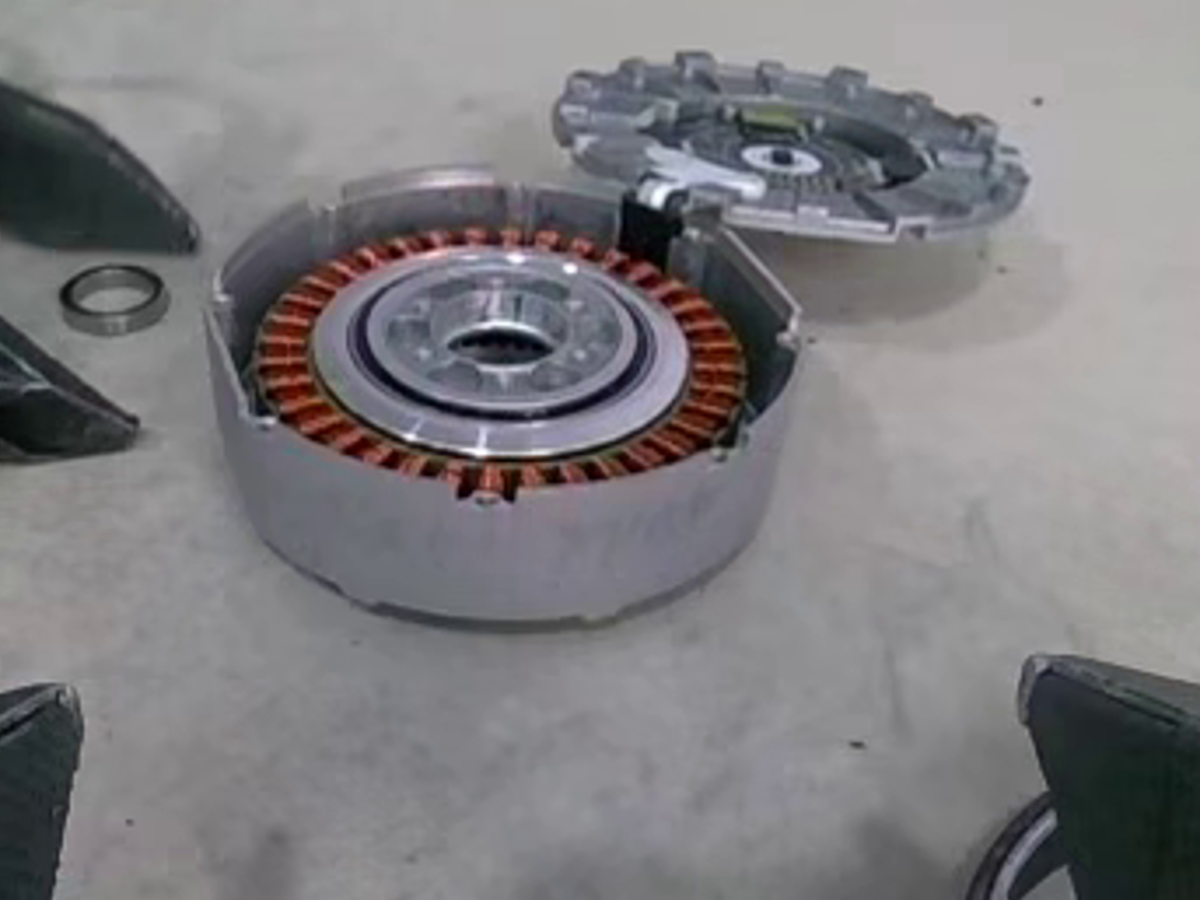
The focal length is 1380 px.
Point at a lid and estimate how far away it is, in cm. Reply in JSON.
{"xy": [834, 152], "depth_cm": 26.2}
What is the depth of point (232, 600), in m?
0.206
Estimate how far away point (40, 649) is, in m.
0.196
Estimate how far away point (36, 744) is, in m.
0.093
